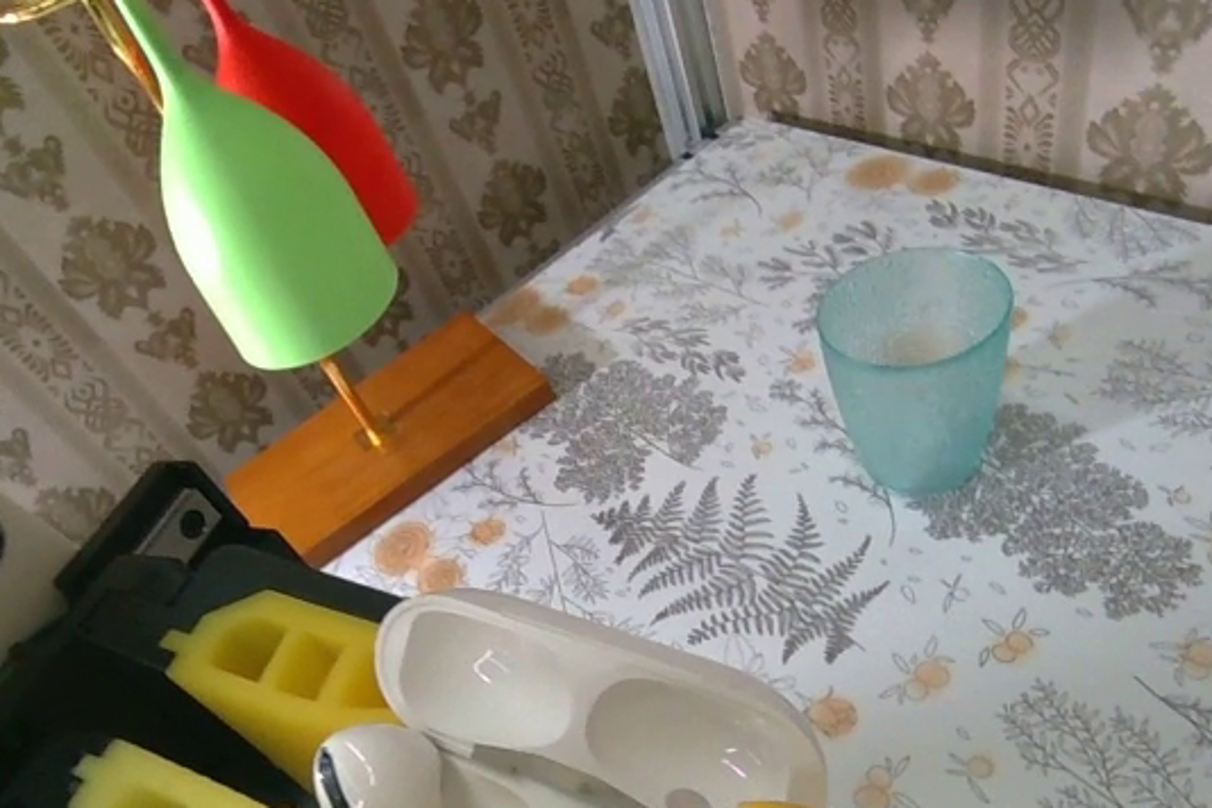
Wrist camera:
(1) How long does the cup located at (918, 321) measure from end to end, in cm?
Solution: That's around 11.3 cm.
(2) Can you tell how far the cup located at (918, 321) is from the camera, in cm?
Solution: Roughly 40.8 cm.
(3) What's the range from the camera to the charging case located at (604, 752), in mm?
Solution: I'd estimate 108 mm.
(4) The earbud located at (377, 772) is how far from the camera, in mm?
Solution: Roughly 112 mm.
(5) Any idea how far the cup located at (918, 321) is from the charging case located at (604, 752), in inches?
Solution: I get 14.5 in.
